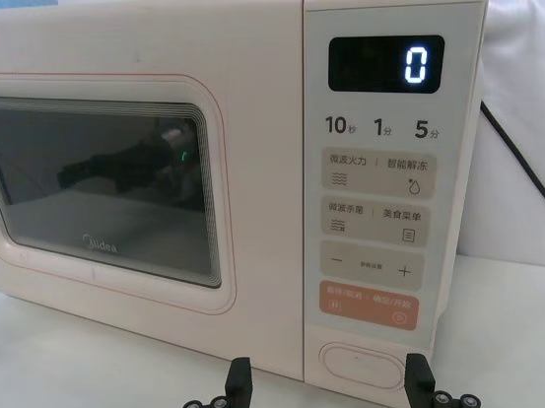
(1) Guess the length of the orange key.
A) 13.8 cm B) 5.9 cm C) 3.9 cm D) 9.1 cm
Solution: B)
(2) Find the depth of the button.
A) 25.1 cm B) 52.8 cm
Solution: A)
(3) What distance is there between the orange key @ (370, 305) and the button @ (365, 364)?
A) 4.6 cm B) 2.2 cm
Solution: A)
